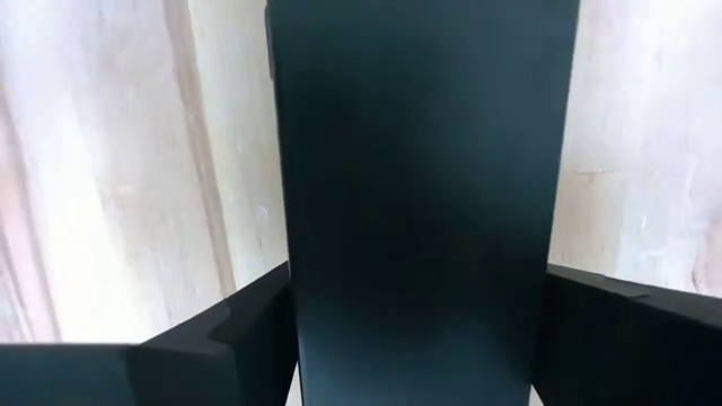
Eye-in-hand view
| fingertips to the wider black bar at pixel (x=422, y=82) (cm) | 6.2 |
